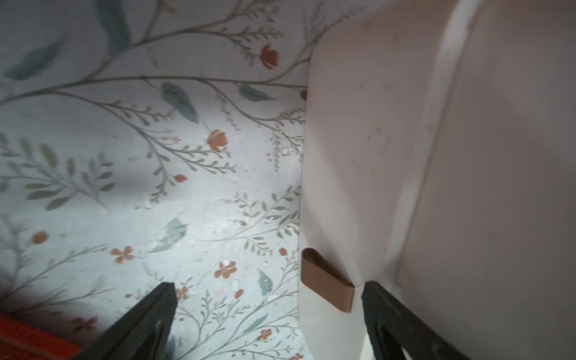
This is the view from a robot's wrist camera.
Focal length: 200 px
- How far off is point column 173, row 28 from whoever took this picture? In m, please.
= 0.095
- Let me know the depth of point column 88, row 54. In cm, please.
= 8.9
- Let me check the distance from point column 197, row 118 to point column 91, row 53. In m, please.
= 0.049
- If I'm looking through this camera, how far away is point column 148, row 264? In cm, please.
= 13.1
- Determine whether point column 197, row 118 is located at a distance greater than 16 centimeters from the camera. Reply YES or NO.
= NO
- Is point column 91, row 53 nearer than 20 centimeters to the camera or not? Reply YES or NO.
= YES
